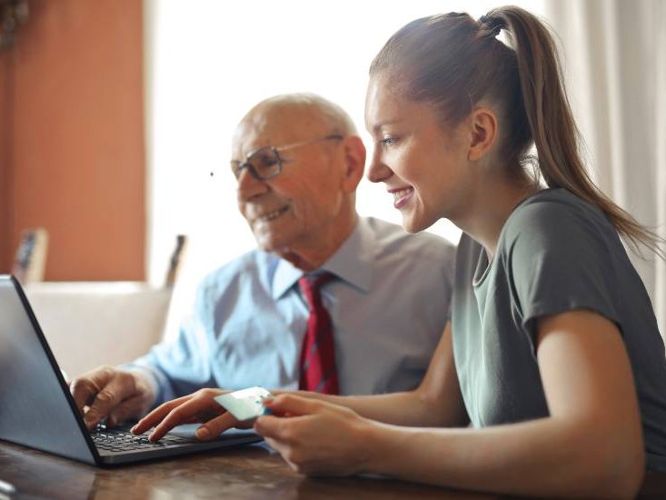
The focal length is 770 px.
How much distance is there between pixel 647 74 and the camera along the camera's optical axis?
6.35ft

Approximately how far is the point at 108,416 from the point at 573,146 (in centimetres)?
93

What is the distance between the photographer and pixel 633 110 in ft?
6.45

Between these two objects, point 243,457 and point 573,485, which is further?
point 243,457

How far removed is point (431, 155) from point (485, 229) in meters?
0.15

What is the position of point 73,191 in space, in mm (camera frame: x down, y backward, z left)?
(-279, -3663, 1237)

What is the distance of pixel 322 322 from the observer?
171 centimetres

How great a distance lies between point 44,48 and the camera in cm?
377

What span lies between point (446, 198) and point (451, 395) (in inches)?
16.0

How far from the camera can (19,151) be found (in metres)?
3.88

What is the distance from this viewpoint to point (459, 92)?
3.61 ft

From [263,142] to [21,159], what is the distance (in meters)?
2.53

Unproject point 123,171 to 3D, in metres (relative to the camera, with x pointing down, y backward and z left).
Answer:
(-0.35, -3.47, 0.95)

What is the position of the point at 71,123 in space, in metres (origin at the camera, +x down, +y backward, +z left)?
(-0.60, -3.67, 1.25)

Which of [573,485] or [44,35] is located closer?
[573,485]

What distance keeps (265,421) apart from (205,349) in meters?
1.00

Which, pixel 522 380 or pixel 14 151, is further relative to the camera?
pixel 14 151

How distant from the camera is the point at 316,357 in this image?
1.69m

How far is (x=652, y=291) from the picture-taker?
1.92 metres

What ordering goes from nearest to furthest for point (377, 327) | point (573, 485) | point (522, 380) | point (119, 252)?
point (573, 485) → point (522, 380) → point (377, 327) → point (119, 252)

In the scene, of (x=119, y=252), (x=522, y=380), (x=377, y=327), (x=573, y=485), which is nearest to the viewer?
(x=573, y=485)

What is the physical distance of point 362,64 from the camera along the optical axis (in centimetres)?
262

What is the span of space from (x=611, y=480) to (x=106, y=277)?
9.90 feet
